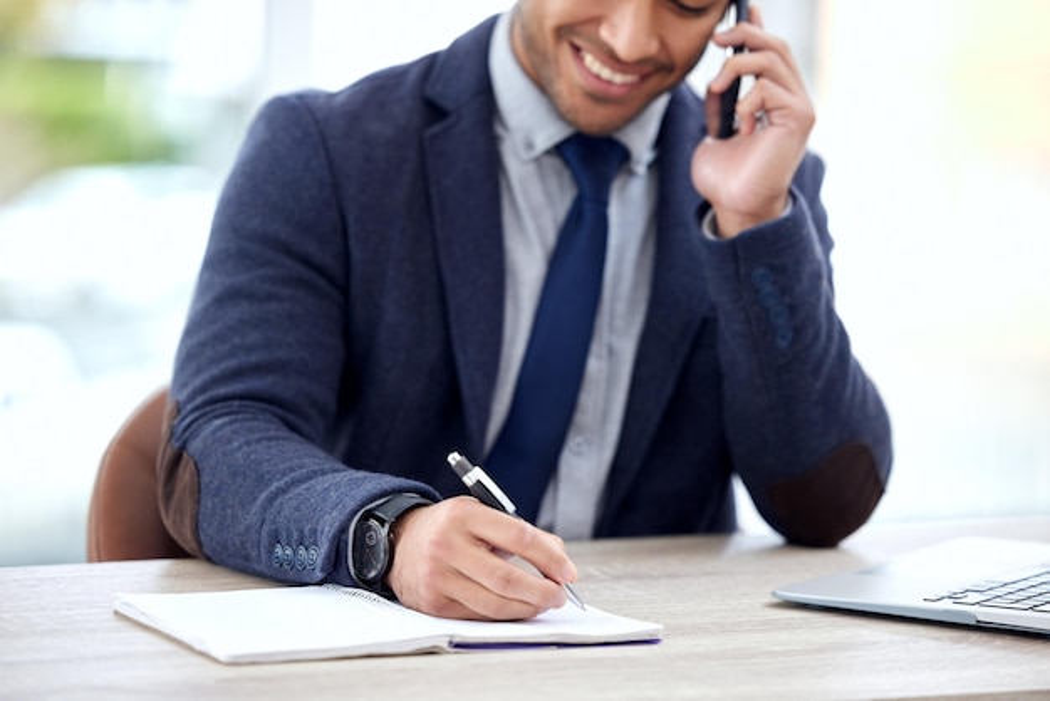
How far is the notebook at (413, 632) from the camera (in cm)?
157.2
